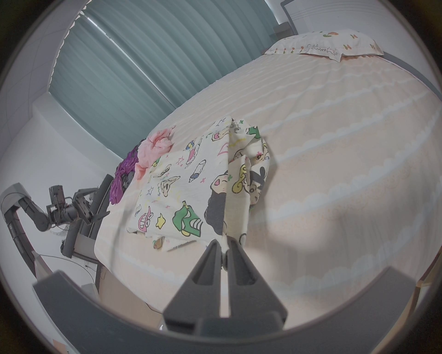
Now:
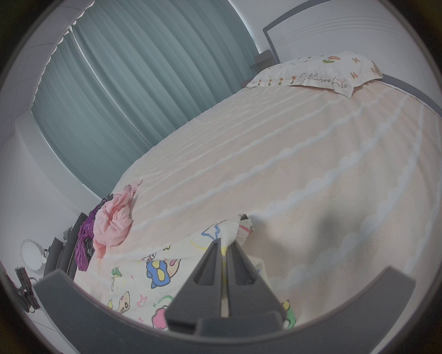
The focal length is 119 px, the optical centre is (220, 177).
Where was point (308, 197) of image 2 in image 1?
[285, 99]
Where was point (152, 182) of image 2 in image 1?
[187, 121]
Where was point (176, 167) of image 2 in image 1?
[207, 108]
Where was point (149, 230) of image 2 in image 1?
[191, 138]
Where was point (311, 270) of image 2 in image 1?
[283, 119]
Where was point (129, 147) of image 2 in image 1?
[154, 110]
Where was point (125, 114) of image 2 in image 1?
[150, 80]
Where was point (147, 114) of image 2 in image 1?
[171, 79]
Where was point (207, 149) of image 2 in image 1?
[231, 94]
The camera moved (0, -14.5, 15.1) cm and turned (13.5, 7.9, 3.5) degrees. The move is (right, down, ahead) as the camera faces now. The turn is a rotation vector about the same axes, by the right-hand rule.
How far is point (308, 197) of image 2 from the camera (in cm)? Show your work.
In image 1: (285, 99)
Lens distortion: too large to triangulate
Depth: about 11.8 cm
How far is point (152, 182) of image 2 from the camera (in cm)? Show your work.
In image 1: (187, 121)
Lens distortion: too large to triangulate
Depth: about 39.9 cm
